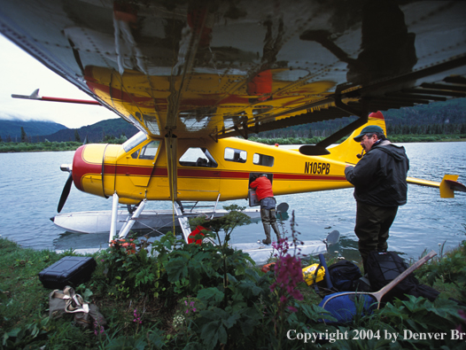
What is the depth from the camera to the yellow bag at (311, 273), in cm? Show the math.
Edges: (303, 278), (324, 269)
True size across the line of sight ≈ 24.4 cm
Size in pixels = √((324 − 303)² + (278 − 269)²) = 23 px
Focal length ≈ 240 px
Distance = focal length × true size ÷ size in pixels = 240 × 24.4 ÷ 23 = 254.6 cm
